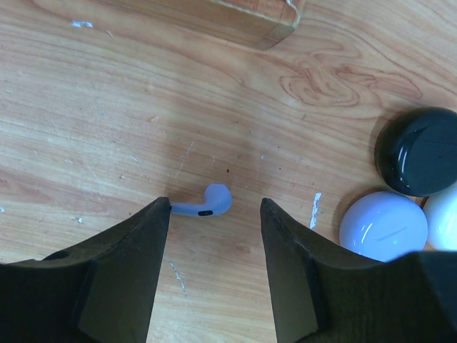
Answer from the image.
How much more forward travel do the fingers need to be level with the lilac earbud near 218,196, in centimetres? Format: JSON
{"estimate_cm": 0.6}
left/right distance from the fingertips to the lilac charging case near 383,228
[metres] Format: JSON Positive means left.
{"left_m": -0.092}
